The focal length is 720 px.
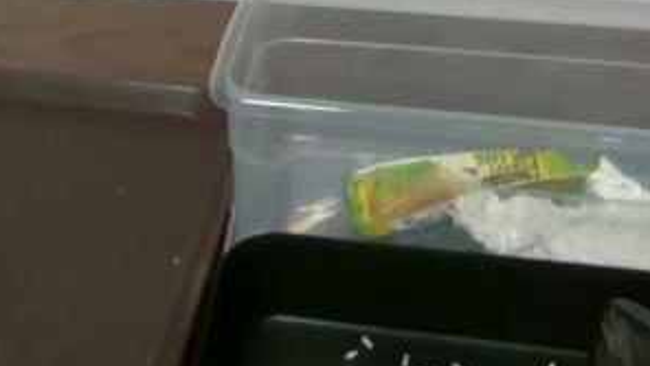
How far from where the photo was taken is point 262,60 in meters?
0.36

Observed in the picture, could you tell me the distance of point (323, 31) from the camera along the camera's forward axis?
38.7cm

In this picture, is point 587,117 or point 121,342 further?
point 587,117

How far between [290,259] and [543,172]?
0.476ft

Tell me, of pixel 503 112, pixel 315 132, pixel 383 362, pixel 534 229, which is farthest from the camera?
pixel 503 112

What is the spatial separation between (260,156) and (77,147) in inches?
6.67

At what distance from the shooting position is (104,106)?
1.503 ft

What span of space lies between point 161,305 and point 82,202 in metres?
0.09

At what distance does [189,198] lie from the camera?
1.273ft

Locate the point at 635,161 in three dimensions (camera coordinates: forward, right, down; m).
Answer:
(0.344, 0.139, -0.011)

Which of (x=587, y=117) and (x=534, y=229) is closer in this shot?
(x=534, y=229)

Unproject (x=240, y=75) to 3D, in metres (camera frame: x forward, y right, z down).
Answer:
(0.308, -0.037, -0.047)

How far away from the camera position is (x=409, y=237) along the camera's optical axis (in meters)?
0.35

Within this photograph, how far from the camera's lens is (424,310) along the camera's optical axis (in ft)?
1.05

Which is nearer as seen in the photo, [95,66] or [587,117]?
[587,117]

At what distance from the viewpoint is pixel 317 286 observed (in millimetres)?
318

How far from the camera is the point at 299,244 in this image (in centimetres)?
30.6

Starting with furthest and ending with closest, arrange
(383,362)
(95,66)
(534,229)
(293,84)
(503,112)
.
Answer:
(95,66)
(503,112)
(293,84)
(534,229)
(383,362)

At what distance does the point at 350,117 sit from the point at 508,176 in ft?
0.41

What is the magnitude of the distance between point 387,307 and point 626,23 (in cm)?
20.5

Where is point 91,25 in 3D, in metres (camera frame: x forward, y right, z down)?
(0.558, -0.192, -0.129)

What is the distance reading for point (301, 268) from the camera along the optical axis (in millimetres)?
313

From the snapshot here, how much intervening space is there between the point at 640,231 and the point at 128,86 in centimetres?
30.5
